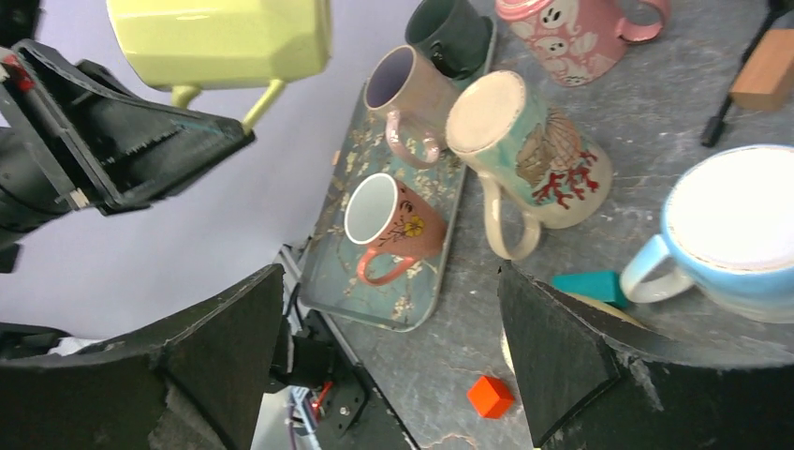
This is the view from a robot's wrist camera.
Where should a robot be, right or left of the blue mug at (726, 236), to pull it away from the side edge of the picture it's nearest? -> Left.
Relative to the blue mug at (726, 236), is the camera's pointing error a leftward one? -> Yes.
